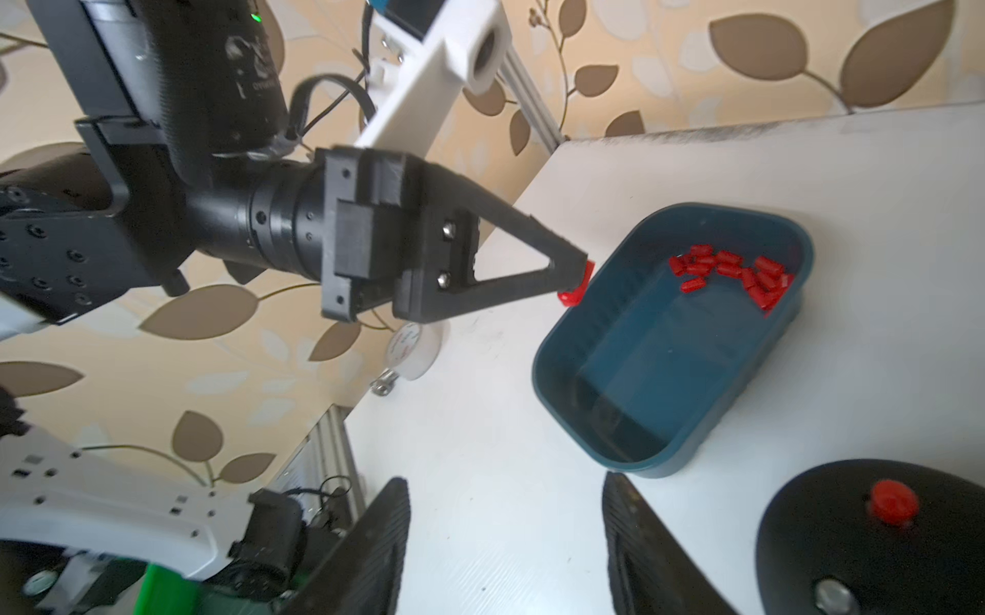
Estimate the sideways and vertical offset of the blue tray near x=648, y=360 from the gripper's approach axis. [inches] 6.0 inches right, then 4.9 inches down
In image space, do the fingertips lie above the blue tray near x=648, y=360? no
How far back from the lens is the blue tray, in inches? 14.2 inches
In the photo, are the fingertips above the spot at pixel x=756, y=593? yes
